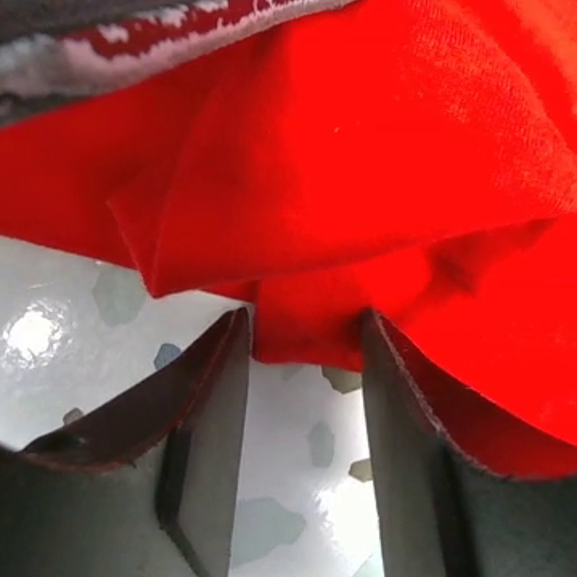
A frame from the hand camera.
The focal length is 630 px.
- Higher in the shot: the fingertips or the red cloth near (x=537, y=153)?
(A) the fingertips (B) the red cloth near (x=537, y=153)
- B
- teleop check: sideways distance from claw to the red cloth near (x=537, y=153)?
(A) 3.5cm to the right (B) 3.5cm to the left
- A
